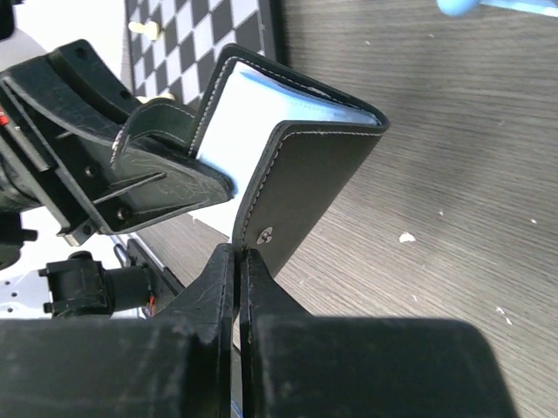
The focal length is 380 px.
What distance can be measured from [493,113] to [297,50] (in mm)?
162

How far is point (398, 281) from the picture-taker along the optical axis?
248 mm

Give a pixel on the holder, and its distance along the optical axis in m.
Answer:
[311,192], 0.149 m

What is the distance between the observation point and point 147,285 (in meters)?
0.536

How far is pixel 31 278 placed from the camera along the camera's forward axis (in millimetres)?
440

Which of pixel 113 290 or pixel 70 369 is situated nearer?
pixel 70 369

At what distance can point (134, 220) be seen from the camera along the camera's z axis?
210 mm

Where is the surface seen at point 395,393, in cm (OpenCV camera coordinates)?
(0.9, 1.5, 3.1)

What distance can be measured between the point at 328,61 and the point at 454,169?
0.411 ft

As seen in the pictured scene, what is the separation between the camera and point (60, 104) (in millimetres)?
178

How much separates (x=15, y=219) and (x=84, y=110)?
0.506ft

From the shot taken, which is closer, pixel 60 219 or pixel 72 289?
pixel 60 219

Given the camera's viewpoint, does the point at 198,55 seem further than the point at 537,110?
Yes

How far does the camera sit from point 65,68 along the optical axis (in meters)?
0.190

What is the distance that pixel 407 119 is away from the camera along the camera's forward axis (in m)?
0.238

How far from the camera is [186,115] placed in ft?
0.587

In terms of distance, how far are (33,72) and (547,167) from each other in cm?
25.1

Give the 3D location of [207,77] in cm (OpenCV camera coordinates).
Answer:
(-7.2, -13.2, 37.4)
